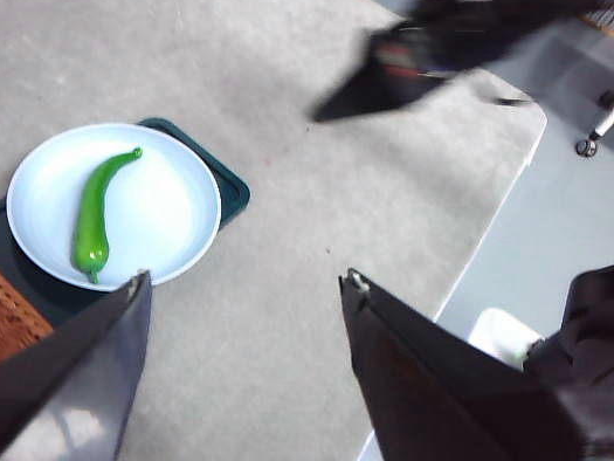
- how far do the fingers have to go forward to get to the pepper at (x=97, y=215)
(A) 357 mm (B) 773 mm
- A
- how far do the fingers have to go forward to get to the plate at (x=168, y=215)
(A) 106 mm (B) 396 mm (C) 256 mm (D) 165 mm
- B
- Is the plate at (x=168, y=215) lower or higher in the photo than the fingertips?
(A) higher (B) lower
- A
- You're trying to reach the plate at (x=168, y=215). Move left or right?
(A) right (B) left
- B
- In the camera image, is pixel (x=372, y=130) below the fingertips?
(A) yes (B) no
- B
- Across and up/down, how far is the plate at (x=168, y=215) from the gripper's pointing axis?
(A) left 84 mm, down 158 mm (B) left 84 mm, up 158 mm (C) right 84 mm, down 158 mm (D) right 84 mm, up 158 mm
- A
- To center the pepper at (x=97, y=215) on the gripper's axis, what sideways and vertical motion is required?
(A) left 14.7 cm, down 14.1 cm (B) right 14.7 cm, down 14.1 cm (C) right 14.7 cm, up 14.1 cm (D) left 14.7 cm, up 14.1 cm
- A
